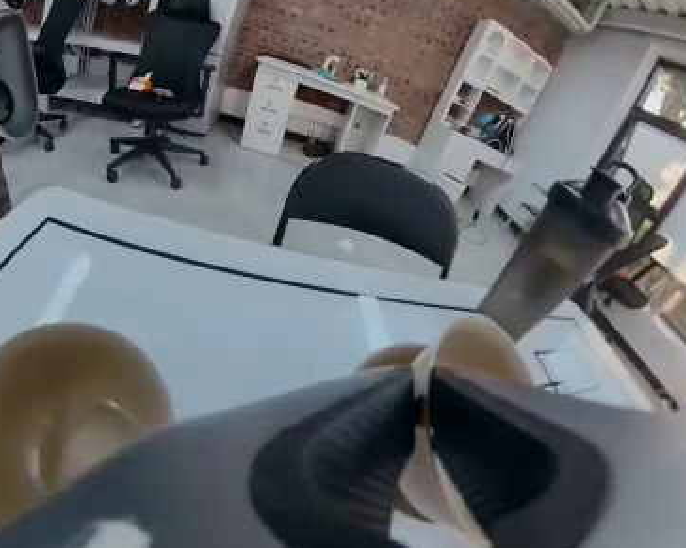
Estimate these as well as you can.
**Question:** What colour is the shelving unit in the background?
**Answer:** White

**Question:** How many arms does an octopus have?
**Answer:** Eight

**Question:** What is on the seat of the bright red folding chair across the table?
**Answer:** The chair is black, not red

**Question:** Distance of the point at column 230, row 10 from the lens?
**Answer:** About 150 cm.

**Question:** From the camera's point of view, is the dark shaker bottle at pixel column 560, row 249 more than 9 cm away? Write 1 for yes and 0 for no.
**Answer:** 1

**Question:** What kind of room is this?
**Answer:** An office or workspace

